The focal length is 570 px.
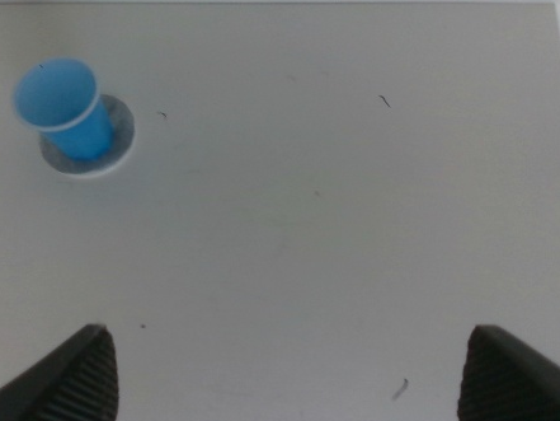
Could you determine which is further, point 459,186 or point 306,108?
point 306,108

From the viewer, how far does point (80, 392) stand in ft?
0.31

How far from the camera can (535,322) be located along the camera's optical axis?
1.502 feet

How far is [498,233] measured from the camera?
1.607 ft

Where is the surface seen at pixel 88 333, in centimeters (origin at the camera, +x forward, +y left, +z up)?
(10.7, 3.6, -2.3)

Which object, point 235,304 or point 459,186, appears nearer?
point 235,304

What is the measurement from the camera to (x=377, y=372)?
17.58 inches

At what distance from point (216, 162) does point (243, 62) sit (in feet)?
0.38

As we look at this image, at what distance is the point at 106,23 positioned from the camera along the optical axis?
603 mm

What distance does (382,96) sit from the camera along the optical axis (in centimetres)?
55.2

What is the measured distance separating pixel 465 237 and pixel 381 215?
7.0cm

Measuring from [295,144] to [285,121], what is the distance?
27 millimetres

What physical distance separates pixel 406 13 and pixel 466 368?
1.751ft

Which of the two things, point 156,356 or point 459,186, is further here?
point 459,186

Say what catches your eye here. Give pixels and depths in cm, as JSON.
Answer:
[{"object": "mat", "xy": [118, 141], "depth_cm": 53.8}, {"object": "cup", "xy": [64, 110], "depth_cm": 47.5}]

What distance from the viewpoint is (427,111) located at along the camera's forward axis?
543 mm

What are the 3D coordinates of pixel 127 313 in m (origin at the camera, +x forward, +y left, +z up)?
(0.473, 0.127, -0.086)

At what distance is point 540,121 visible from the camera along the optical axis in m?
0.53
